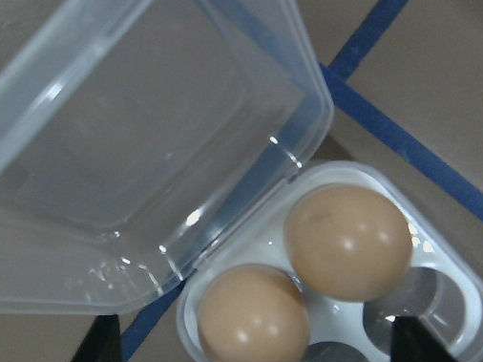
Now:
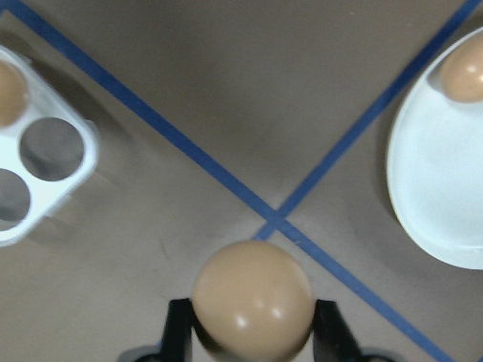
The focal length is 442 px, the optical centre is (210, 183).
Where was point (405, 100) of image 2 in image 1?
out of view
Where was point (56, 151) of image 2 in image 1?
[394, 301]
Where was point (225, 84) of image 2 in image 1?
out of view
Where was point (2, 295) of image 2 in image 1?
out of view
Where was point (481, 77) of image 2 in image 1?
out of view
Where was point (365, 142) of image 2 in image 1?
out of view
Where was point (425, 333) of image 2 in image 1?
out of view
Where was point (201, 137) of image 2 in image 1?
out of view
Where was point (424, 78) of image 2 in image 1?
out of view
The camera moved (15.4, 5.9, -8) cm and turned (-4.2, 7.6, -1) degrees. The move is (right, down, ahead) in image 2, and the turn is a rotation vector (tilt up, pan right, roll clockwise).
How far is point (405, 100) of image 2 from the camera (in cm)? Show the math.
Match in image 1: out of view, so can't triangulate
Depth by eye ≈ 30.5 cm
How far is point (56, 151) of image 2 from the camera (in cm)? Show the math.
Match in image 1: (394, 301)
Lens distortion: small
With the camera's turn undone = (394, 301) rotated by (4.2, -7.6, 1) degrees = (324, 265)
Shift in x = 324 − 56 = 268 px
Pixels from centre = 324 − 210 = 114 px
Depth = (focal length × move right − pixels from centre × move ahead) / shift = (442 × 15.4 − 114 × (-8)) / 268 = (6806.8 − (-912)) / 268 = 7718.8 / 268 = 28.8 cm
